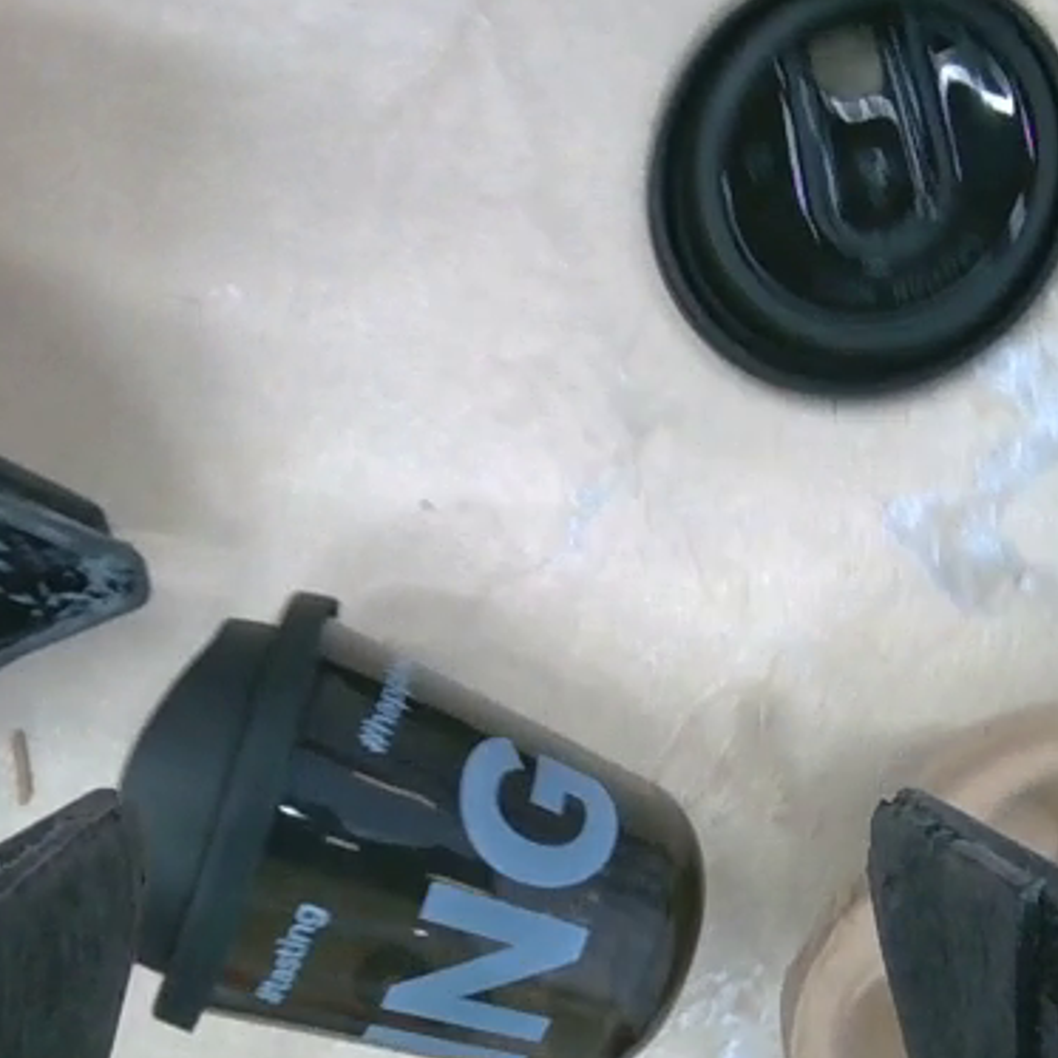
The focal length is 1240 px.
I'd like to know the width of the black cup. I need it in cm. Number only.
6.8

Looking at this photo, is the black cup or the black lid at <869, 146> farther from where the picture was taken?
black lid

